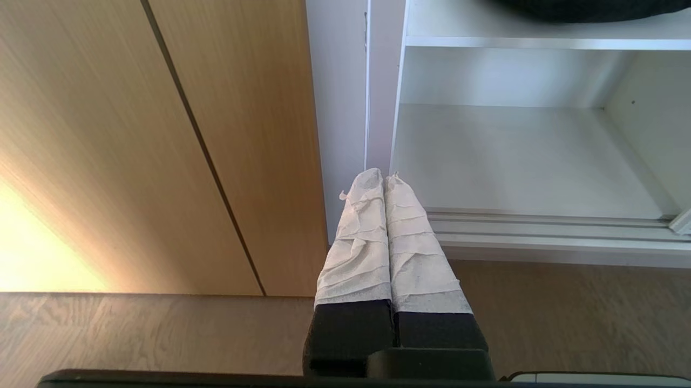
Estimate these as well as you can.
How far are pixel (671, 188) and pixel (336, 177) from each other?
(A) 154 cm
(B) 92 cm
B
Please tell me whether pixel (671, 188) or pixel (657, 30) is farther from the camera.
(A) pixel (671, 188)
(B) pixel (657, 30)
A
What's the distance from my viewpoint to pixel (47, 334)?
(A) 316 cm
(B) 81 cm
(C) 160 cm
B
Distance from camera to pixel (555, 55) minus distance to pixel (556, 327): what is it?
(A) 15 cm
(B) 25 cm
B
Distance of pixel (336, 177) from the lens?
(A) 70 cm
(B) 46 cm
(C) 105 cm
A
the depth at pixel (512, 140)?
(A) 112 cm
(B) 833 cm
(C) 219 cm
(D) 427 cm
A
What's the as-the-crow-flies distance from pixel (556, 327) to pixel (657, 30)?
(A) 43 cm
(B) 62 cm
B
